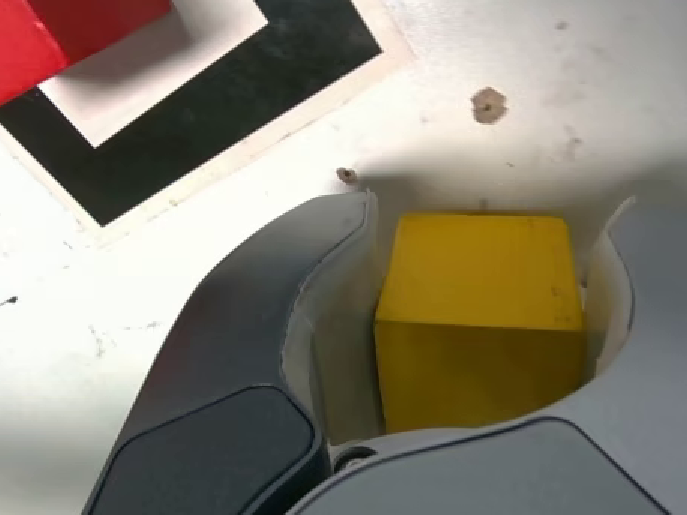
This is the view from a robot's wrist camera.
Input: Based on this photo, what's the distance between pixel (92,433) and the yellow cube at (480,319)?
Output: The distance separating pixel (92,433) and the yellow cube at (480,319) is roughly 0.189 metres.
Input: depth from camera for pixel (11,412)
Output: Pixel (11,412) appears at a camera distance of 0.240 metres.
